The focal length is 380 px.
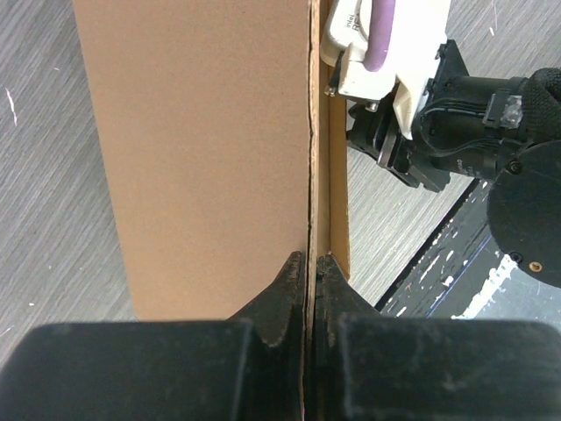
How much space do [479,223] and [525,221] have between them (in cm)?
33.4

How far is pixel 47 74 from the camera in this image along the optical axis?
0.290 m

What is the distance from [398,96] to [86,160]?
250 millimetres

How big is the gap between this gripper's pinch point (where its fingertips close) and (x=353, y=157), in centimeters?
23.4

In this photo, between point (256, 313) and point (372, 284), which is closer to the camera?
point (256, 313)

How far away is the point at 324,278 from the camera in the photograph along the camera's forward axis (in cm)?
10.8

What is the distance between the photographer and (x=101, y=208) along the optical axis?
0.325 m

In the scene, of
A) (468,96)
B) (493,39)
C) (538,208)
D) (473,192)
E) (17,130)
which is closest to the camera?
(538,208)

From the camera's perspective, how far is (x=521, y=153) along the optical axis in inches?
4.72

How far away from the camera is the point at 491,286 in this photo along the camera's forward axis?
17.81 inches

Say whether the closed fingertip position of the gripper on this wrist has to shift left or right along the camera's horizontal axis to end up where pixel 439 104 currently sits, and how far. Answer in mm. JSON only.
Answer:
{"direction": "right", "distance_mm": 74}

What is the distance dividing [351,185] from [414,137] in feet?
0.579

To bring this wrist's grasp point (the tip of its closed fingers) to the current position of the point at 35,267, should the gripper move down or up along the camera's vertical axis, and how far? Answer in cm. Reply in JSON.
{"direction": "down", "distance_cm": 2.8}

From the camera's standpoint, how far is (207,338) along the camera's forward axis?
1.30 inches

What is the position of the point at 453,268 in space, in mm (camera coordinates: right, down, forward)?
(206, 69, 432)

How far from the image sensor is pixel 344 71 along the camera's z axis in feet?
0.455

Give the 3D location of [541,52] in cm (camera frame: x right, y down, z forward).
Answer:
(27.8, -16.9, 37.8)

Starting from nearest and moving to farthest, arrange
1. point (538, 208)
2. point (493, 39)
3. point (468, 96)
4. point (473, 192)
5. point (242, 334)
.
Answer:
point (242, 334) → point (538, 208) → point (468, 96) → point (493, 39) → point (473, 192)

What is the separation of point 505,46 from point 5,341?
21.26 inches

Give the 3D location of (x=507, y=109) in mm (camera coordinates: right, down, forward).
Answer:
(112, -50, 176)

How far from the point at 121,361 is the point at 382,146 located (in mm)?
190

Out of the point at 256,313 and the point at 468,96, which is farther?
the point at 468,96

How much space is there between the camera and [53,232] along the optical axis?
1.057 ft

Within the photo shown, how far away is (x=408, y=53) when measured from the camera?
14.8cm

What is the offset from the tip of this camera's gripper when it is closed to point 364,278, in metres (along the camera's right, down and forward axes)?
(0.080, 0.055, 0.258)

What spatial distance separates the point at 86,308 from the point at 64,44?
214 millimetres

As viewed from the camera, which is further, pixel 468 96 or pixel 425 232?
pixel 425 232
